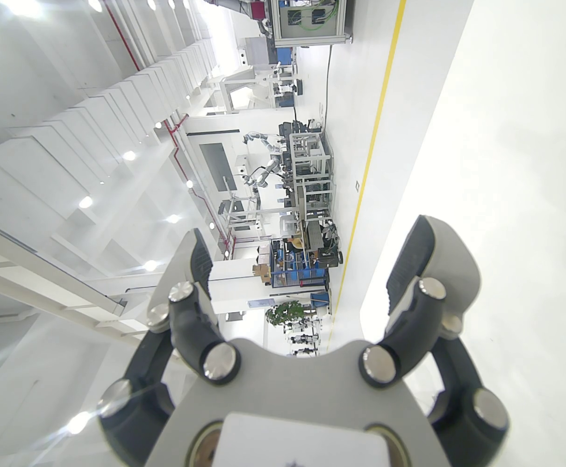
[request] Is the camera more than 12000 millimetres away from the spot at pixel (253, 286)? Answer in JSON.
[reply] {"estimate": false}
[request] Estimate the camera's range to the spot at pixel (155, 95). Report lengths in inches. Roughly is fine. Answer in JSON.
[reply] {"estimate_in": 182}
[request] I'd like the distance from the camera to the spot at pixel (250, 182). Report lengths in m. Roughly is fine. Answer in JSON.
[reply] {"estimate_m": 4.28}
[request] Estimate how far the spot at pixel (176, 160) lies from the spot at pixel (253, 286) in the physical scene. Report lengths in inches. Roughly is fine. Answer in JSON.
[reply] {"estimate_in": 177}
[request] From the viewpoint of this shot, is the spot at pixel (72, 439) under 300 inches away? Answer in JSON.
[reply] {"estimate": true}
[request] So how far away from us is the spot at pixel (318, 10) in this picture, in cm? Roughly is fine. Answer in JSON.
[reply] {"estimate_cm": 208}
